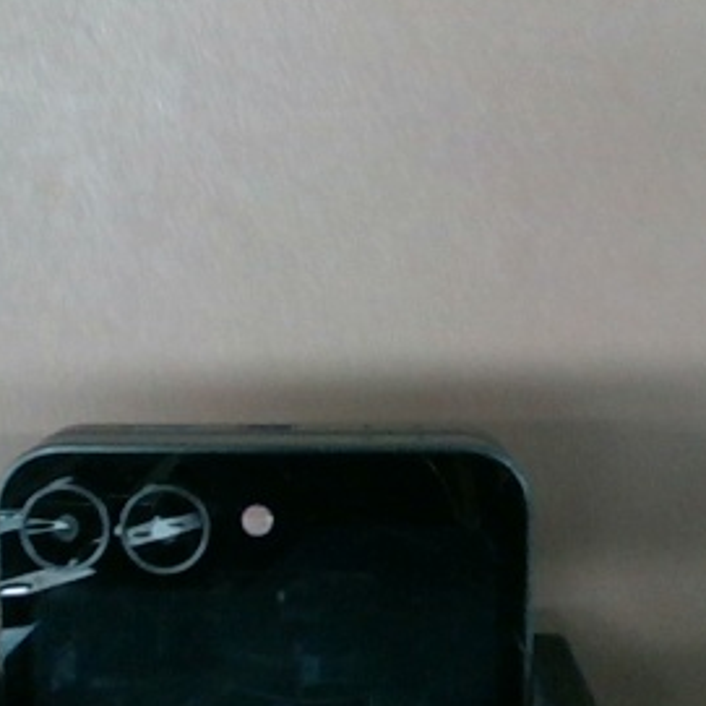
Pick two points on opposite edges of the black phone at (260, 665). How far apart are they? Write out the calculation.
Physical span ~ 6.8 cm
Edges: (1, 665), (527, 665)
Span in pixels = 527 - 1 = 526 px
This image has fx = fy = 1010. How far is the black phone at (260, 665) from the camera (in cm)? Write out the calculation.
Depth = focal length * physical span / span in pixels = 1010 * 6.8 / 526 = 13.1 cm
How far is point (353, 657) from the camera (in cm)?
13.0
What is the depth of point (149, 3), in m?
0.169
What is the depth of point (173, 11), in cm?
16.9
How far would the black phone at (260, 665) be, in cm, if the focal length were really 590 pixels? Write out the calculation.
Depth = focal length * physical span / span in pixels = 590 * 6.8 / 526 = 7.6 cm
